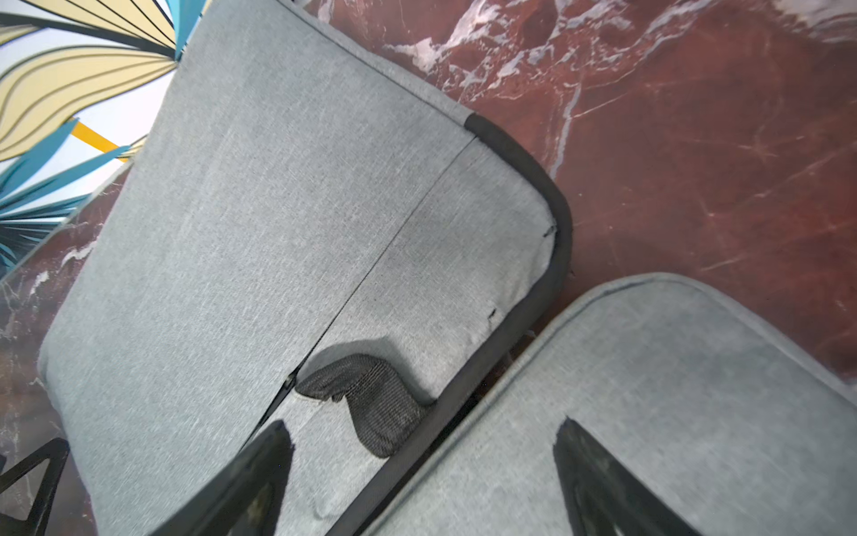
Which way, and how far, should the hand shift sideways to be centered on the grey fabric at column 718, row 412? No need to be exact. right 4 in
